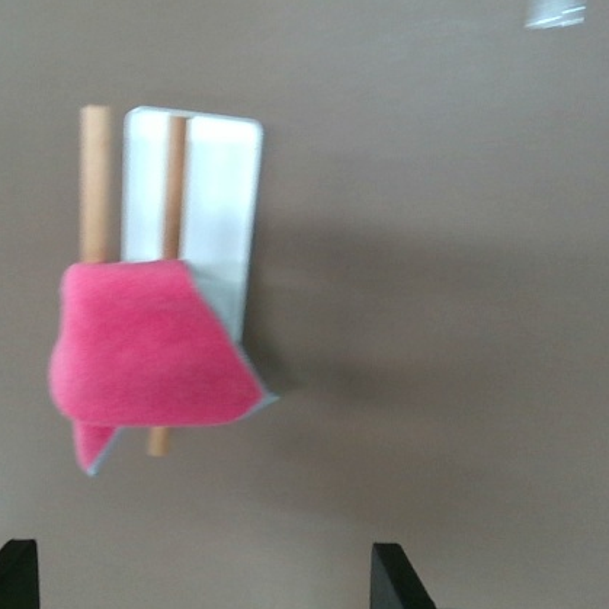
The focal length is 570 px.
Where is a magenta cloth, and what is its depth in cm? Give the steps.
Position in the image: (146, 356)
Endpoints: (49, 381), (217, 319)
Apparent span = √((217 - 49)² + (381 - 319)²) = 179 px
True span ≈ 12.1 cm
Distance = focal length × true span / apparent span = 570 × 12.1 / 179 = 38.5 cm
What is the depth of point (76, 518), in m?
0.614
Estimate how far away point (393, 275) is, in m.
0.439
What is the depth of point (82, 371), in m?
0.371
